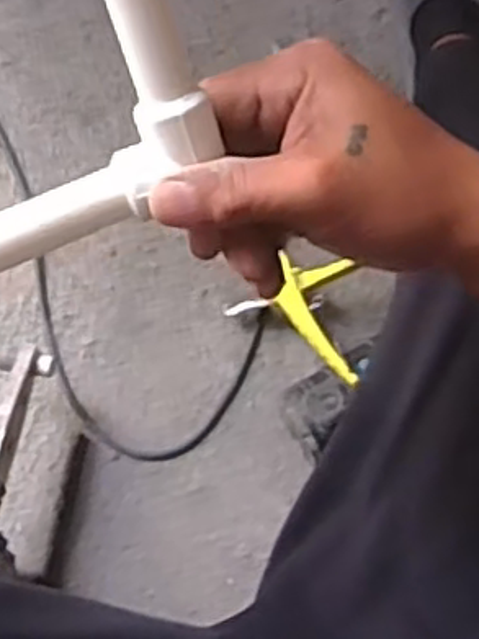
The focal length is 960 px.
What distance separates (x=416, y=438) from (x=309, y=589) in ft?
0.356

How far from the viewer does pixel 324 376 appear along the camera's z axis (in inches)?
33.90

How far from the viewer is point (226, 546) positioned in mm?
911

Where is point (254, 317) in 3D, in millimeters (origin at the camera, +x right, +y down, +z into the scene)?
(15, -2, 963)

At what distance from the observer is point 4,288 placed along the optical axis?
0.981 meters

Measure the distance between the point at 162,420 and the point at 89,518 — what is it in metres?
0.116

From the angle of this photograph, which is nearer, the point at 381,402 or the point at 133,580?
the point at 381,402

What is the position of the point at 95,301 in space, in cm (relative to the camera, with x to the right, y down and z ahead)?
(-14.7, -1.9, 97.9)

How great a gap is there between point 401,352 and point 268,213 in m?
0.234

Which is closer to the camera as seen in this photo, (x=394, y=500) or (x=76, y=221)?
(x=76, y=221)

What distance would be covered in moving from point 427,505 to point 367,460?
1.80 inches

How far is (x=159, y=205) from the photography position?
348 mm

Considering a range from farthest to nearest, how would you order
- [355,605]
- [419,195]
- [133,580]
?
1. [133,580]
2. [355,605]
3. [419,195]

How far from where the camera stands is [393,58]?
1084 millimetres

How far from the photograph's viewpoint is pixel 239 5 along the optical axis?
1105 mm

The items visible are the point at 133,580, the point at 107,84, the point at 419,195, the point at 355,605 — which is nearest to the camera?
the point at 419,195

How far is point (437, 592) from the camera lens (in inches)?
20.67

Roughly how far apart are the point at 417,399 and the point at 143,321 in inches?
18.57

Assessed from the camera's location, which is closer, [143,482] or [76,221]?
[76,221]

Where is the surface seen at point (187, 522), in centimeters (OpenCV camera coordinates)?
(-5.0, 19.1, 91.5)

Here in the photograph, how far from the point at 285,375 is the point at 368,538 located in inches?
15.67

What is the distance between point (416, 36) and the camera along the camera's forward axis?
0.999 meters

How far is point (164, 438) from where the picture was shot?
0.940 meters
